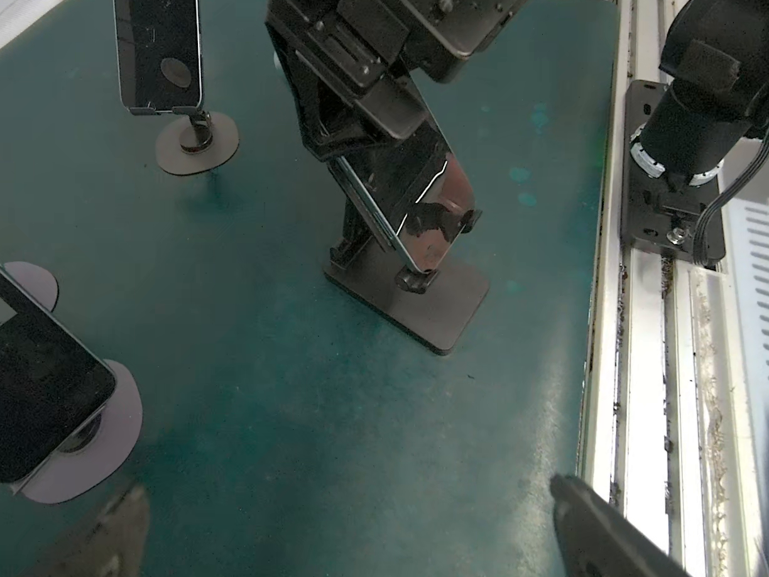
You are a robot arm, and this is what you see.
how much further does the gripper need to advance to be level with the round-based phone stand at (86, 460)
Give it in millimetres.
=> 124 mm.
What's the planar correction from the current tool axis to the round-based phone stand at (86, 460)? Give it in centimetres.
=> Left 16.6 cm, then down 13.6 cm.
